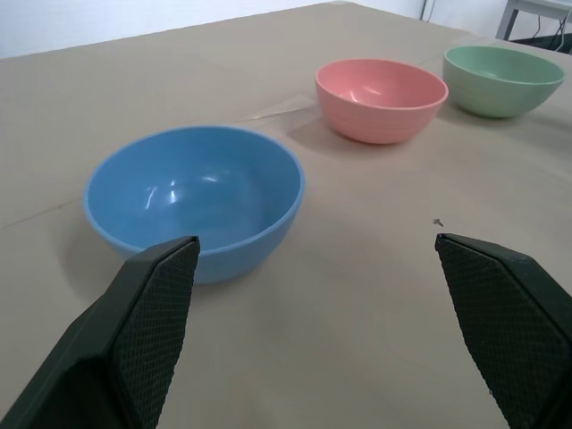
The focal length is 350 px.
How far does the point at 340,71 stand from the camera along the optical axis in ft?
1.342

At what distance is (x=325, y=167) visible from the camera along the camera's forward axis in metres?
0.334

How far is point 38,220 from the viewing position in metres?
0.271

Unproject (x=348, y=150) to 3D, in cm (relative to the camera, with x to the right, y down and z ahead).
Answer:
(6.3, -6.6, 35.8)

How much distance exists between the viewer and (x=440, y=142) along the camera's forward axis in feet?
1.238

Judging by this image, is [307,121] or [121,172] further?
[307,121]

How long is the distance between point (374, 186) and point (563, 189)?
0.593 feet

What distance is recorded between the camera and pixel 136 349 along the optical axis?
0.063 metres

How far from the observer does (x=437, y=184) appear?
0.322 metres

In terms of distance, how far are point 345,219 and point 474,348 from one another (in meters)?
0.199

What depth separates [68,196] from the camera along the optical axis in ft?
0.961

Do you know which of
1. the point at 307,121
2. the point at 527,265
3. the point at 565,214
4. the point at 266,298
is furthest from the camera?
the point at 307,121

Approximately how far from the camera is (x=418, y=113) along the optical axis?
1.030 ft

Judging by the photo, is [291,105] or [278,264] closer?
[278,264]

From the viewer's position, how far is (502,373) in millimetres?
72

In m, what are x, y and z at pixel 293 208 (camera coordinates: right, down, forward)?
(0.004, -0.004, 0.197)

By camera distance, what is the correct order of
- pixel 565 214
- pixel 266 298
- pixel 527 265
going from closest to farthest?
pixel 527 265 → pixel 266 298 → pixel 565 214

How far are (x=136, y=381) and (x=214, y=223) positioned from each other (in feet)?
0.662

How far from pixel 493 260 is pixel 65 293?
0.238 metres

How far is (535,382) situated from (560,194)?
334 mm

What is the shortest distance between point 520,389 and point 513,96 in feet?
1.325

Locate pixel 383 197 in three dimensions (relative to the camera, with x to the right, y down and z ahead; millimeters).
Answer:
(84, -16, 304)

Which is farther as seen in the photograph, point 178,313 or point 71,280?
point 71,280
